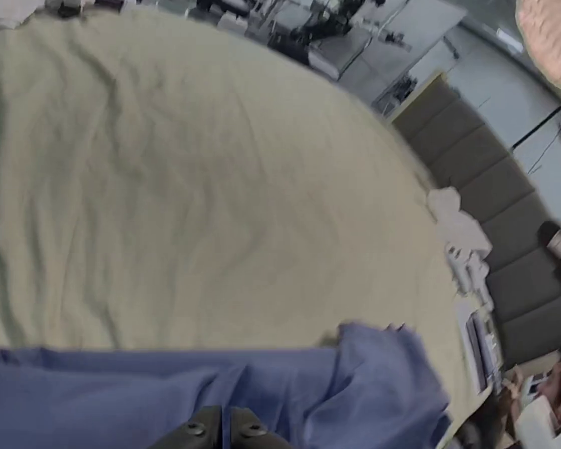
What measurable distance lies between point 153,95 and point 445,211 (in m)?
0.80

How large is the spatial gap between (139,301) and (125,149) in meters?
0.16

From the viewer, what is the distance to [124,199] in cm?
21.2

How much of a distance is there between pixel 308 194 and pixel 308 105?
357mm

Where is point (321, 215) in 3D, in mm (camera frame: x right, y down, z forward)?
(54, -13, 374)

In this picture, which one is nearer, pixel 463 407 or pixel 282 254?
pixel 282 254

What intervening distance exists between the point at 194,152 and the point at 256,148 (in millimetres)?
103

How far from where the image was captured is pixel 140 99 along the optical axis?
0.31 m

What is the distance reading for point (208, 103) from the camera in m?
0.39

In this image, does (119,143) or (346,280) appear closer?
(119,143)

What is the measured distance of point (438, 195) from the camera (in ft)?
2.73

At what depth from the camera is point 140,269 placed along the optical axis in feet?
0.61

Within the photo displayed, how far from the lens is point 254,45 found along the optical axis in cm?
82.8

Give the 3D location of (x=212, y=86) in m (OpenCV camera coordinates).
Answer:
(-0.102, -0.233, 0.436)

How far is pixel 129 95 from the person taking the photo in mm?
303

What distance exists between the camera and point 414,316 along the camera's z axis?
389 mm

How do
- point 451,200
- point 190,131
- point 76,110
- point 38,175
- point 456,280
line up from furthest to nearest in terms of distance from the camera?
point 451,200 > point 456,280 > point 190,131 > point 76,110 > point 38,175
